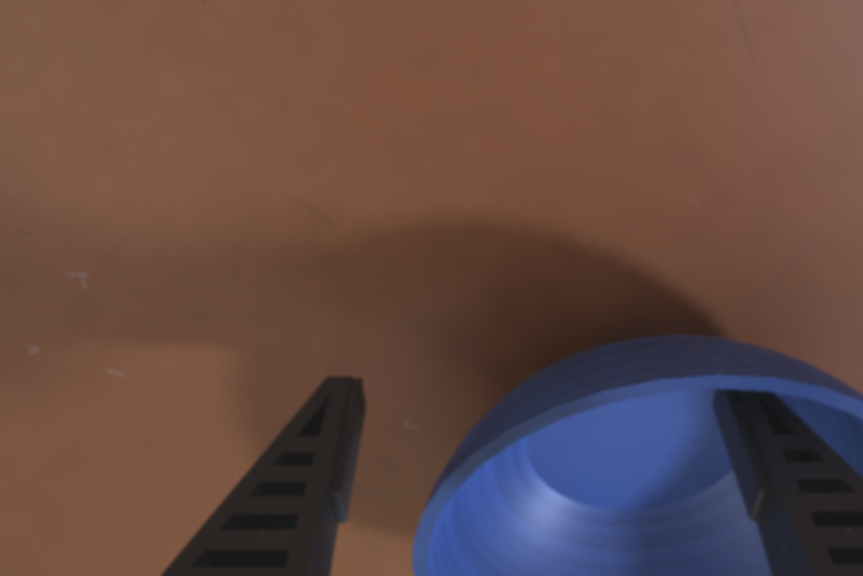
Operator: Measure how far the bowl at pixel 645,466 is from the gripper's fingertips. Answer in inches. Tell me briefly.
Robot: My estimate: 1.9 inches.
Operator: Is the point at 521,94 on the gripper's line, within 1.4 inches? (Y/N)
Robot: N.
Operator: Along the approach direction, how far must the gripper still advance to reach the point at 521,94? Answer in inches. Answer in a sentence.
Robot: I'd say 0.7 inches.
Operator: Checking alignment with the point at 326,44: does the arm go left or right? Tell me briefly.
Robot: My answer: left.
